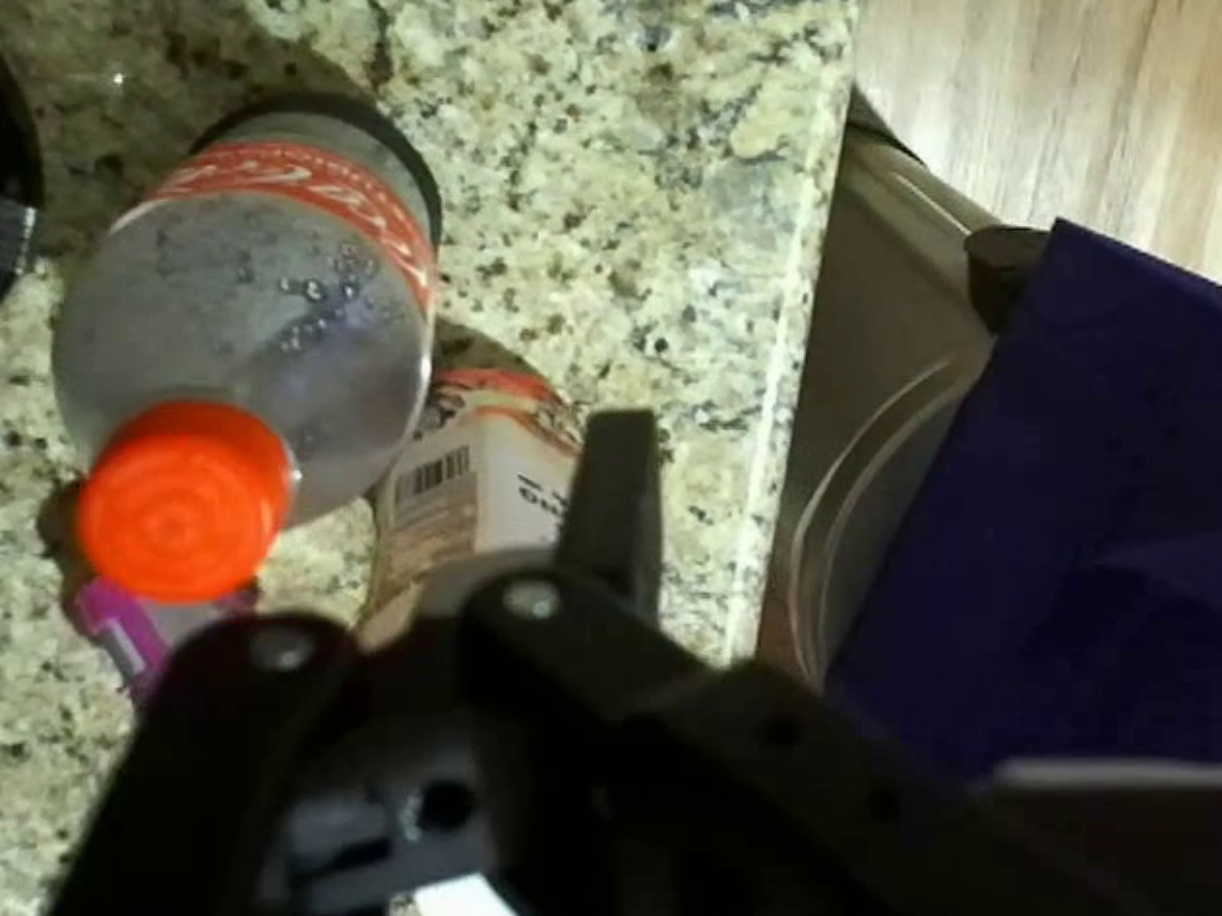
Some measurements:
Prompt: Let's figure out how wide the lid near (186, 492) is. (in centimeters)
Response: approx. 2.9 cm

